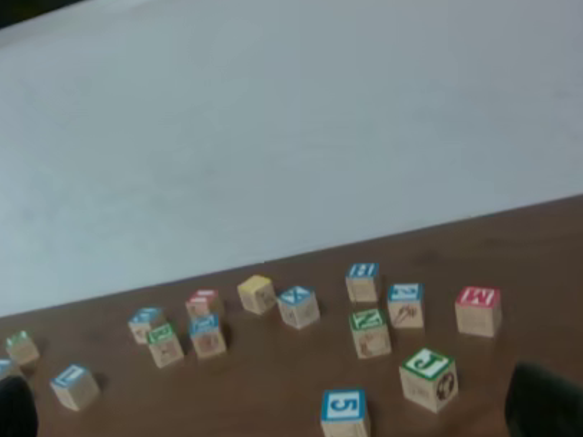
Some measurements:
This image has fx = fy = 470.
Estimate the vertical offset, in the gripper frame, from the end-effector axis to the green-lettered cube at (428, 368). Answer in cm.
down: 15.5 cm
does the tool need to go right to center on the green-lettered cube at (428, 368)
yes
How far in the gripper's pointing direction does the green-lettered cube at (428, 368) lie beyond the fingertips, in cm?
20.3 cm
